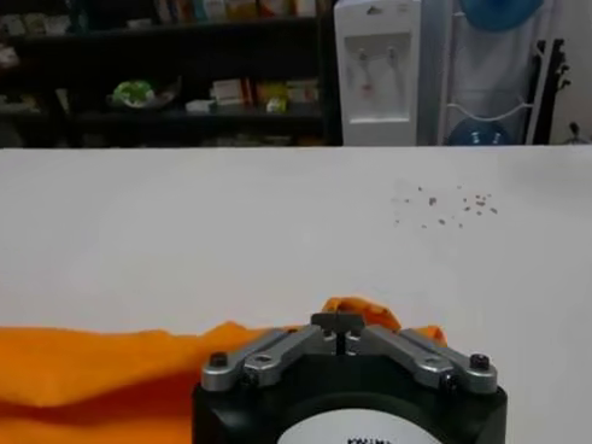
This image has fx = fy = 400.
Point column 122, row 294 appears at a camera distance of 41 centimeters.
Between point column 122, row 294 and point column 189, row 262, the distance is 7 centimeters.
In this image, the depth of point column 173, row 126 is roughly 210 centimeters.
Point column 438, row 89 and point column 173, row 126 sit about 132 centimeters from each other.
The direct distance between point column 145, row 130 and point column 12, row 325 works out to 194 centimeters.
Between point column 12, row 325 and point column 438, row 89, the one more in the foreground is point column 12, row 325.
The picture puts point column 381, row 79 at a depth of 146 centimeters.
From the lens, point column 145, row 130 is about 217 centimeters away.
